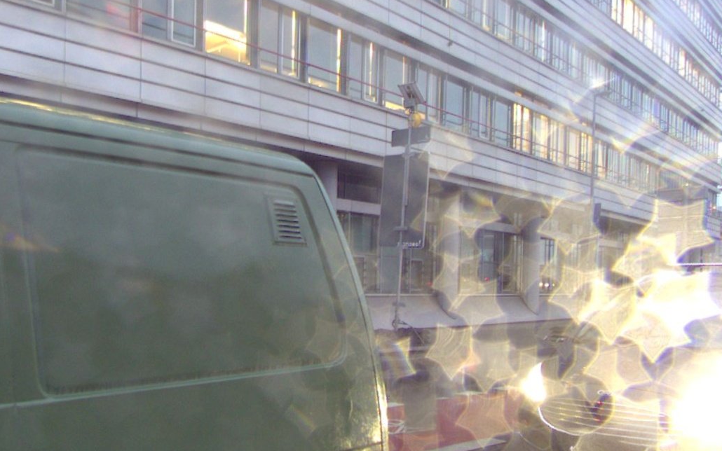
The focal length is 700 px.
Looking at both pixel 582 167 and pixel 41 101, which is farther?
pixel 582 167

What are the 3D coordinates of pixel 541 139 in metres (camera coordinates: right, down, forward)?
(6.03, -2.75, 25.53)

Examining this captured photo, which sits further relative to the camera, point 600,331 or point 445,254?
point 445,254

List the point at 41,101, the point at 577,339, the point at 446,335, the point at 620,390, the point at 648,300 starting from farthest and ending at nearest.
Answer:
the point at 446,335, the point at 648,300, the point at 577,339, the point at 620,390, the point at 41,101

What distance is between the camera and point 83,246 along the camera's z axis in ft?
4.38

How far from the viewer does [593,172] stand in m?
29.6

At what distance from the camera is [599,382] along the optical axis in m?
5.34

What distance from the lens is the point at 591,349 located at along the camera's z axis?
233 inches

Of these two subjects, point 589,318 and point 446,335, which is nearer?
point 589,318

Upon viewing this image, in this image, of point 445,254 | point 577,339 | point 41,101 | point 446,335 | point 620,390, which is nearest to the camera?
point 41,101

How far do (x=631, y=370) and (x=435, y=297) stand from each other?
1667 centimetres

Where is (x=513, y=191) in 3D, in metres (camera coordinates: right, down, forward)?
(4.88, -1.00, 24.17)

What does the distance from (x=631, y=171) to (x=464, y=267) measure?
1156cm

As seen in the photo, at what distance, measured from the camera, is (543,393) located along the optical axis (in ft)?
18.9

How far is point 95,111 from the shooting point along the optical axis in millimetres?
1628

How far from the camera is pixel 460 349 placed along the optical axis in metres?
16.3

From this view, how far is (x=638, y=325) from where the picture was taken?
7.54 metres

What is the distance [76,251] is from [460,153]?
20271 millimetres

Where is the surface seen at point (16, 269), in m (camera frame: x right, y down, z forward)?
(-0.63, 0.07, 1.19)

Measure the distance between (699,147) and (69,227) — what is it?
151 ft

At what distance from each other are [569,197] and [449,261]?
26.3ft

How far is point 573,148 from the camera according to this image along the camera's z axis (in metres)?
29.6

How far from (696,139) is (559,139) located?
62.6 feet
